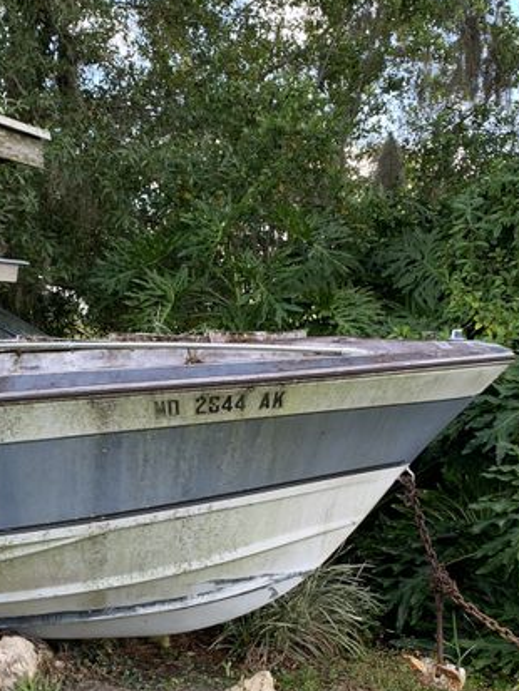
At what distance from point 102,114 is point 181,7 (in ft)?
7.34

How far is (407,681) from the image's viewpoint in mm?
4730

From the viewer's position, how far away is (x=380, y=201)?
8.13m

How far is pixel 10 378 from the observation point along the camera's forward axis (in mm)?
3334

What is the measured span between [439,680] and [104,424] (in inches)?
109

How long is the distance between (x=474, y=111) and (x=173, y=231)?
5341mm

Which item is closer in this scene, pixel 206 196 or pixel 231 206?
pixel 231 206

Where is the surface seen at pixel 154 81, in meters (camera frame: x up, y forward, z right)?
(3.09, 10.27, -1.26)

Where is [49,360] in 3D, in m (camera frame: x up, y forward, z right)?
(-0.07, 3.84, -0.98)

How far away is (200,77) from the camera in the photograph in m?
10.1

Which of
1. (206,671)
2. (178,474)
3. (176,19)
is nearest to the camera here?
(178,474)

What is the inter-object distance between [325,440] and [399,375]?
17.8 inches

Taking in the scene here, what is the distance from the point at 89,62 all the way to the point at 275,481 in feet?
23.4

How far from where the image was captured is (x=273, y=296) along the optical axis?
6.70 m

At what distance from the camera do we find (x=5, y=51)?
8.33m

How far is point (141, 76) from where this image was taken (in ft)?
33.5

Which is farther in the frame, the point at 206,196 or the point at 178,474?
the point at 206,196

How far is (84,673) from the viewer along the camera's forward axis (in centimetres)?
439

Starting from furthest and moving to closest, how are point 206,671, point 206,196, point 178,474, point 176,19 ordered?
point 176,19
point 206,196
point 206,671
point 178,474

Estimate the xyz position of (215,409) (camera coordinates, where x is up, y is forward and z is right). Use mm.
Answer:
(-273, 3503, -189)

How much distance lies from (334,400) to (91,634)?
180 cm

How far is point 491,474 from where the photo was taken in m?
4.92

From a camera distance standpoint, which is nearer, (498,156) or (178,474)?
(178,474)
